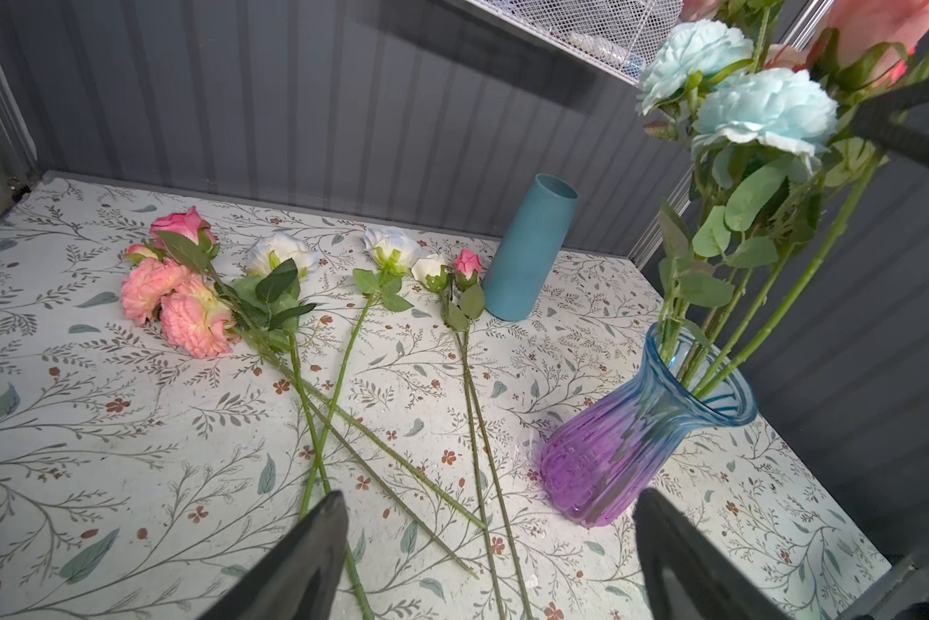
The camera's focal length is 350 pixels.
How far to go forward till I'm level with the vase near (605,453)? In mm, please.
Approximately 182 millimetres.
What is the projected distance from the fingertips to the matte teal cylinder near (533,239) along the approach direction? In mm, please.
Approximately 431 millimetres.
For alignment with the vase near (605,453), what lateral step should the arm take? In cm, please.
11.5 centimetres right.
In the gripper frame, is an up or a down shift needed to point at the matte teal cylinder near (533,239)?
Down.
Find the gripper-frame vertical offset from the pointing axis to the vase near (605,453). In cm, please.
18.1 centimetres down.
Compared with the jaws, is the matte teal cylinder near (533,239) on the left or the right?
Right.
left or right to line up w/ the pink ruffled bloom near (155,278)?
Left.
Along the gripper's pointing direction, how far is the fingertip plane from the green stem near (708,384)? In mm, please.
Approximately 180 millimetres.
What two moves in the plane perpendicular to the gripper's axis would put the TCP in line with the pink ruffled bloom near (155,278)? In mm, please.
336 millimetres left, 43 millimetres down.
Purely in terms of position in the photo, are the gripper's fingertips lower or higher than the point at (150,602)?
Higher.
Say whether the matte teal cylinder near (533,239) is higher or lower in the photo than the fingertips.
Higher.
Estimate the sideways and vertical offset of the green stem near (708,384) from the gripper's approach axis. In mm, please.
193 millimetres right, 101 millimetres down.
